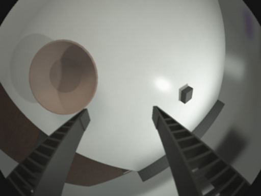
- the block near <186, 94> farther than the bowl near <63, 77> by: 0.15 m
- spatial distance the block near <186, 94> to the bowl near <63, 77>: 0.38 m
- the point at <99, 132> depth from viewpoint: 0.25 m
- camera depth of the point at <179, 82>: 0.29 m
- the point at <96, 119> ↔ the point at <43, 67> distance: 0.18 m
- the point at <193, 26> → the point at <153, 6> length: 0.18 m
